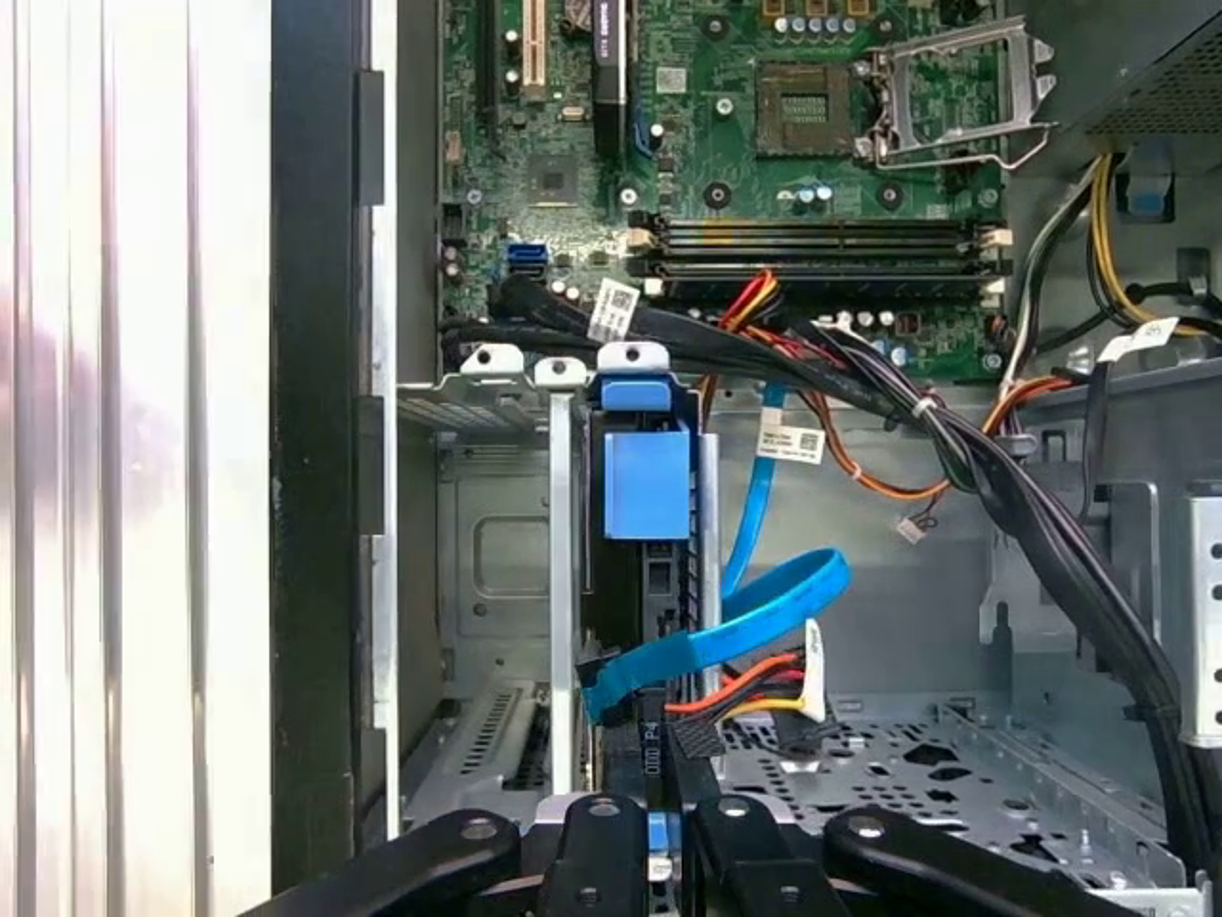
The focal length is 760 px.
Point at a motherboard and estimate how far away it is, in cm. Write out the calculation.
Position in the image: (673, 148)
Opposite edges: (443, 191), (1003, 191)
Size in pixels = 1003 - 443 = 560 px
True size ≈ 24.3 cm
Depth = focal length * true size / size in pixels = 760 * 24.3 / 560 = 33.0 cm
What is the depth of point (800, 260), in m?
0.322
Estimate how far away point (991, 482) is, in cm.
25.3
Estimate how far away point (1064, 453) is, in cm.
28.2
